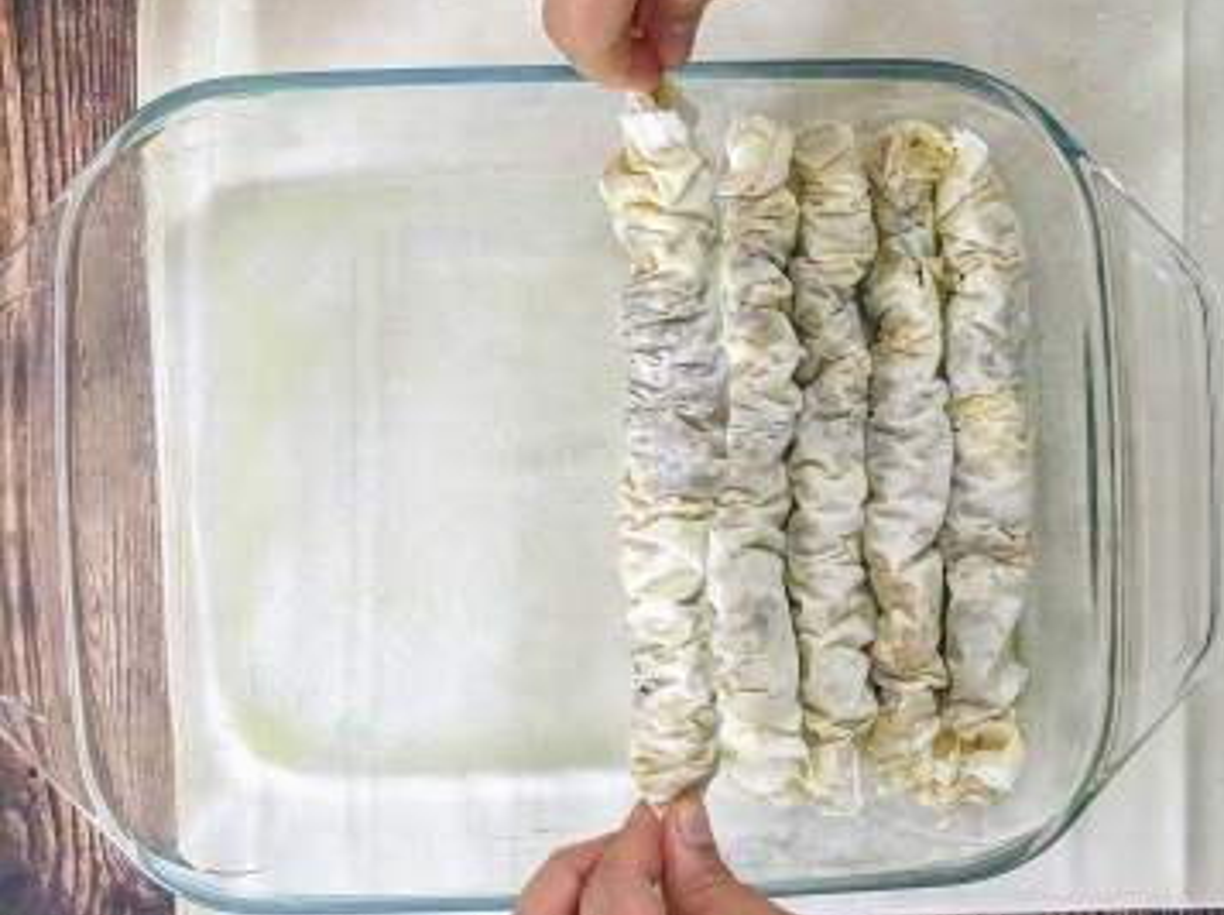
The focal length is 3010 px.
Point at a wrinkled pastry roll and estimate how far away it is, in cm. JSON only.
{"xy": [670, 447], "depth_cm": 85.6}
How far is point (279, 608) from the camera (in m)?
0.913
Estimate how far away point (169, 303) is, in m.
0.912
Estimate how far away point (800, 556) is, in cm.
87.8
